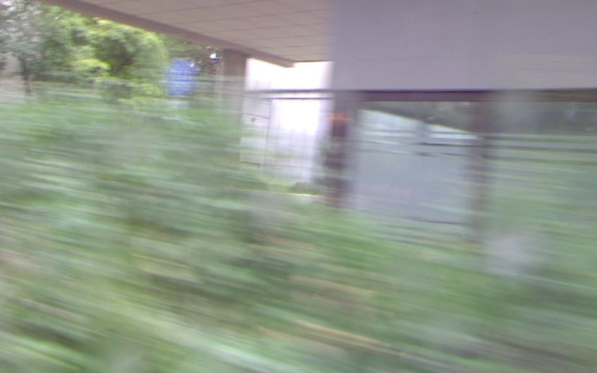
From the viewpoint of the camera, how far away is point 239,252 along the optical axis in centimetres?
397

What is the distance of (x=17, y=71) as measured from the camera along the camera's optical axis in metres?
29.8

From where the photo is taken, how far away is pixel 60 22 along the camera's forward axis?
26701 mm

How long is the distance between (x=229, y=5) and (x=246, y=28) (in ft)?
10.2

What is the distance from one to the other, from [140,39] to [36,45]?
16.1ft

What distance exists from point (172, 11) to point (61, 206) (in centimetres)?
1870

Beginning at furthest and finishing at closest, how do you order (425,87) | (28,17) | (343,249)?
(28,17)
(425,87)
(343,249)

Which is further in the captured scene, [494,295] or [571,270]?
[494,295]

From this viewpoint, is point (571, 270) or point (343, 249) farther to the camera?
point (343, 249)

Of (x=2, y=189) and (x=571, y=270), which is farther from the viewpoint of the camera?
(x=2, y=189)

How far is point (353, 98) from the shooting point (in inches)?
411

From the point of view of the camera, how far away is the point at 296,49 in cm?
2565

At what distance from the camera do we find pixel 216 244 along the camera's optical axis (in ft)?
12.6

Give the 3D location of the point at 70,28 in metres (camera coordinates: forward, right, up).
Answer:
(29.48, -8.87, 5.93)

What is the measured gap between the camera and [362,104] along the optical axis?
10564 mm

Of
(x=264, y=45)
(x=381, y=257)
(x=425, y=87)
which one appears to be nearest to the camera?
(x=381, y=257)

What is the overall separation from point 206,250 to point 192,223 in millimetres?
363

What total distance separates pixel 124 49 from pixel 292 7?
43.9ft

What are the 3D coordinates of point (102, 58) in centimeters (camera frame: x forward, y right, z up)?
(3084, -797, 499)

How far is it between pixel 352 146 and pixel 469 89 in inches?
74.0

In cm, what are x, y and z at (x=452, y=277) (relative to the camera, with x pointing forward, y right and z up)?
(317, 64, -36)

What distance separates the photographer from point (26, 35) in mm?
26502

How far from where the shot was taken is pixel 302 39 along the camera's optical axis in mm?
23744
